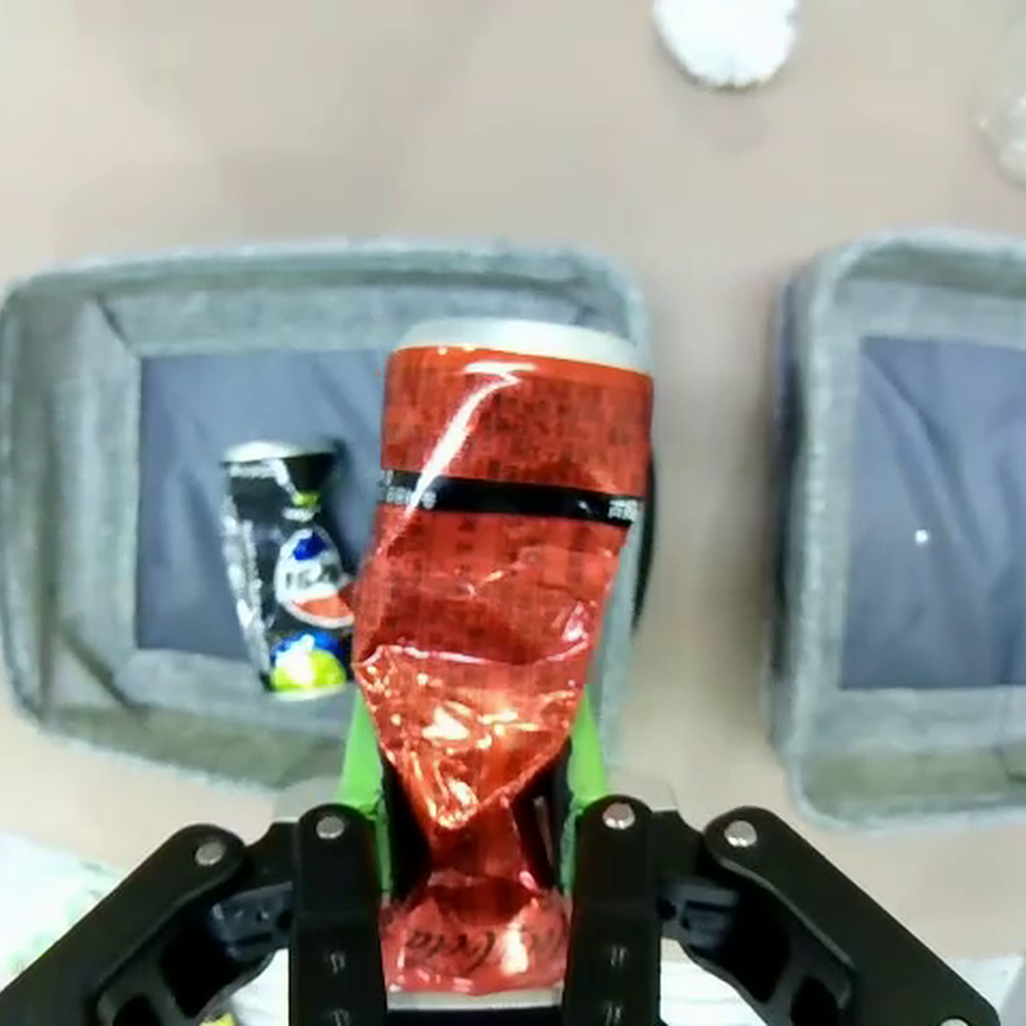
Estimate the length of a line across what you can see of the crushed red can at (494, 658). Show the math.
Real size ~ 4.2 cm
Opposite edges: (355, 640), (588, 671)
Apparent size = sqrt((588 - 355)**2 + (671 - 640)**2) = 235 px
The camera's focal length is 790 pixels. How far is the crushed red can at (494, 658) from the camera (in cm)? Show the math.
Depth = focal length * real size / apparent size = 790 * 4.2 / 235 = 14.1 cm
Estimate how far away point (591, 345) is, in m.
0.128
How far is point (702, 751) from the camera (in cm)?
34.6
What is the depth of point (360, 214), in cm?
35.1
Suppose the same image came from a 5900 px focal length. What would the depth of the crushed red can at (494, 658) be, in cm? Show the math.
Depth = focal length * real size / apparent size = 5900 * 4.2 / 235 = 105.4 cm
